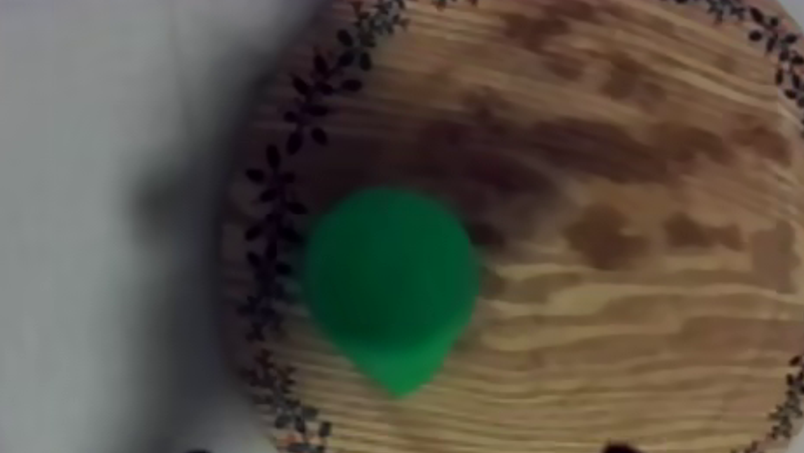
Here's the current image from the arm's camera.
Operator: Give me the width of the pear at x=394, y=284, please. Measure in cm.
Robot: Looks like 6.0 cm.
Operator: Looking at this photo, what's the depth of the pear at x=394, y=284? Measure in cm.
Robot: The camera is 21.4 cm from the pear at x=394, y=284.
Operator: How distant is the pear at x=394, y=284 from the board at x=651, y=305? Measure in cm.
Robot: Roughly 13.5 cm.
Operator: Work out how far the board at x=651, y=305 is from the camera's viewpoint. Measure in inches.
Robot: 11.5 in, roughly.
